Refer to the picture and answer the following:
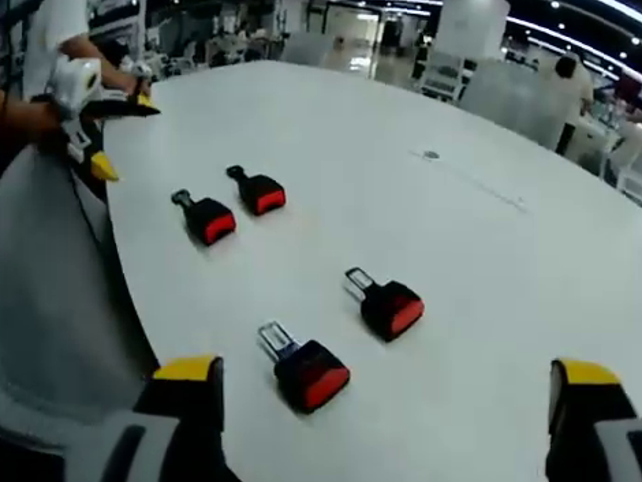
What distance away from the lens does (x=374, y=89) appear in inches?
42.59

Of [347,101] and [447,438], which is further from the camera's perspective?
[347,101]

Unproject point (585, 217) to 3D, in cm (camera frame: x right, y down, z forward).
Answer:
(54.8, -4.8, 41.7)

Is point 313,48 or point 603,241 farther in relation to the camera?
point 313,48

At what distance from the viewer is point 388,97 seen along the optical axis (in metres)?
0.98

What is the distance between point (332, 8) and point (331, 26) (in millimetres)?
492

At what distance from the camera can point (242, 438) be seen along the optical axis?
18.8 cm

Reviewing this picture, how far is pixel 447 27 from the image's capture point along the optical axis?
3.58 metres

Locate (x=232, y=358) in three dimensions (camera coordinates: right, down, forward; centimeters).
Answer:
(-8.5, 10.7, 24.4)

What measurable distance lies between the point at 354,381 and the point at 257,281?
0.15 meters

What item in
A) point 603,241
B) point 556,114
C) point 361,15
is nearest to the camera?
point 603,241

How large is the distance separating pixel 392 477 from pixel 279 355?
14.3cm

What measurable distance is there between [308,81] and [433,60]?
217.2 centimetres

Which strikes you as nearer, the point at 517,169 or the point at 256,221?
the point at 256,221

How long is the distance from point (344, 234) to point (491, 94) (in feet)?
3.44

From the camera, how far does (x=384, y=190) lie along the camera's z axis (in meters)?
0.46

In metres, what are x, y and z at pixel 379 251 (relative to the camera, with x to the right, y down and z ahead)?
(0.071, 0.014, 0.350)

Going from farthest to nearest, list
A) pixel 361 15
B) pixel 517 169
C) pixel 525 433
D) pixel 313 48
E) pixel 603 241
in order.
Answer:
pixel 361 15 > pixel 313 48 > pixel 517 169 > pixel 603 241 > pixel 525 433

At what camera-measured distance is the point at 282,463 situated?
0.569ft

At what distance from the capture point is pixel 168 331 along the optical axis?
0.859ft

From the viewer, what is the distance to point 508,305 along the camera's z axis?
0.28 metres

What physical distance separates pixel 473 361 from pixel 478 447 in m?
0.09

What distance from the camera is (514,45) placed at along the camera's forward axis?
155.76 inches
